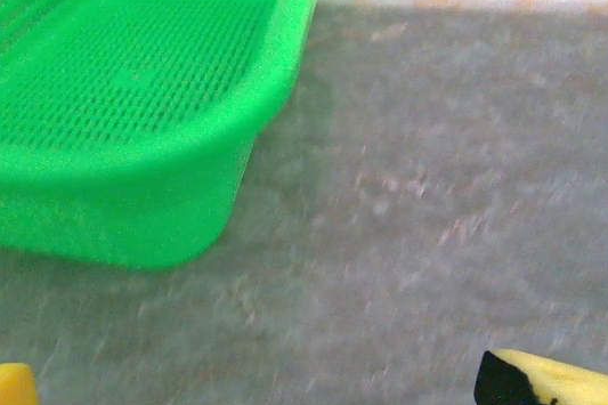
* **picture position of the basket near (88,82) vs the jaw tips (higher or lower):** higher
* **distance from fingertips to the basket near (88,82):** 279 millimetres
